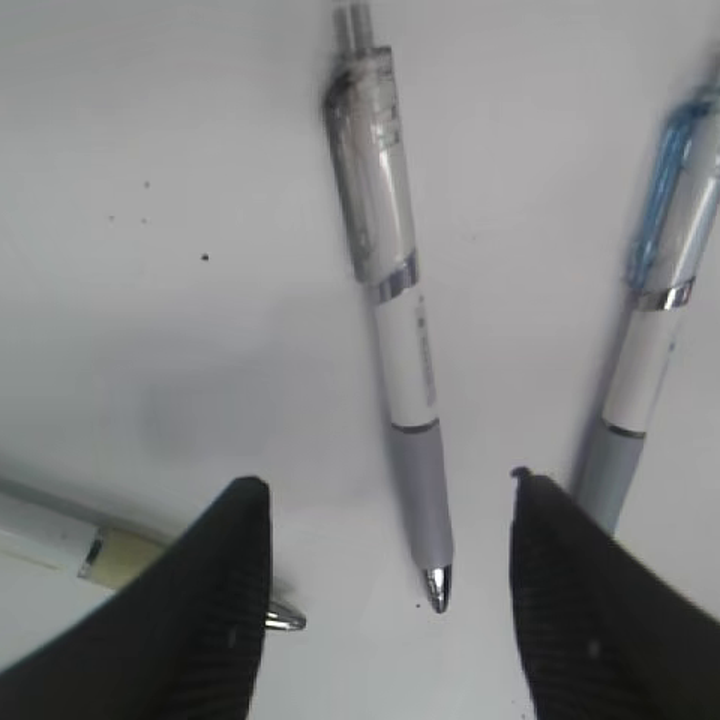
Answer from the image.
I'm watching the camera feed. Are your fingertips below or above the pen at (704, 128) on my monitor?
below
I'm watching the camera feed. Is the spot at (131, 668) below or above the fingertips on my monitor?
below
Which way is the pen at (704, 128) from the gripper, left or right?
right
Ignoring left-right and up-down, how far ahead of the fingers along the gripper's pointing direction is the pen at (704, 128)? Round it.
around 0.07 meters
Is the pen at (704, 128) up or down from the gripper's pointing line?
up
